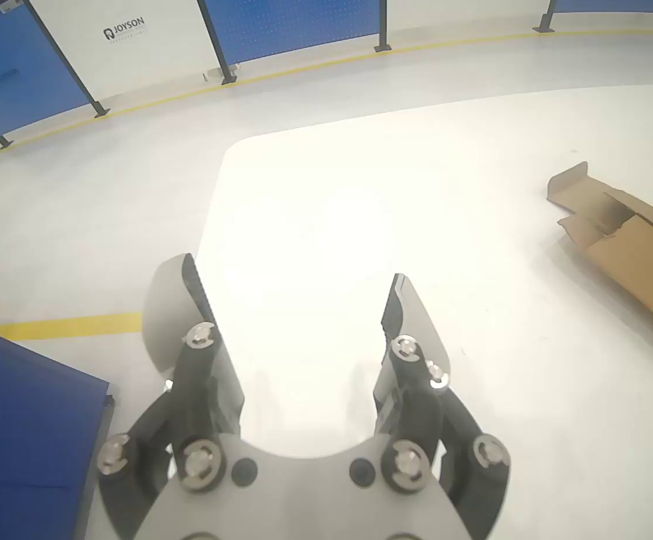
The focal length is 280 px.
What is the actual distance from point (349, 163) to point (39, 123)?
168.72 inches

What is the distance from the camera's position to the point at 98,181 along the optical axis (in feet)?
6.315

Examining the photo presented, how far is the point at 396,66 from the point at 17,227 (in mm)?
3169

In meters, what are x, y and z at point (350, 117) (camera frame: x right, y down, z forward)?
(0.160, -1.043, 1.931)

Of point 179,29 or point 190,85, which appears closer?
point 179,29

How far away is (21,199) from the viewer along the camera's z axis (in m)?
1.973

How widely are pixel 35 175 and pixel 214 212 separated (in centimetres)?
309.9

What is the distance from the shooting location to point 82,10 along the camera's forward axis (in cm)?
206.6

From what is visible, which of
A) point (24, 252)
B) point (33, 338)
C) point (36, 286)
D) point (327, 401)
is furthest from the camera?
point (24, 252)

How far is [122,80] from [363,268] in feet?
11.815

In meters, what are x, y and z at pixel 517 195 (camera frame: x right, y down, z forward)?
(0.233, -0.091, 0.348)

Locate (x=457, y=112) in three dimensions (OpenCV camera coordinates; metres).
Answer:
(0.222, -0.267, 0.482)

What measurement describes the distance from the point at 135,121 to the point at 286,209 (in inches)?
119.29

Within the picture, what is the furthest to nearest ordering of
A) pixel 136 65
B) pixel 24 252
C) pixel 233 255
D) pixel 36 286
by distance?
pixel 136 65 > pixel 24 252 > pixel 36 286 > pixel 233 255

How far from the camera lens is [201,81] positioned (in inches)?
107.84

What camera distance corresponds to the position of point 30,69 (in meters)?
2.303

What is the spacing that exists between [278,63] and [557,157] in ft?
10.176

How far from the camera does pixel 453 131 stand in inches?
17.62

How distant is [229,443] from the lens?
0.059 metres

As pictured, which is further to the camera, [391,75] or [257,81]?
[257,81]

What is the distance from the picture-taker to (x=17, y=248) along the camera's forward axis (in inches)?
62.93

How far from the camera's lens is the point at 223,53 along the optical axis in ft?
8.362
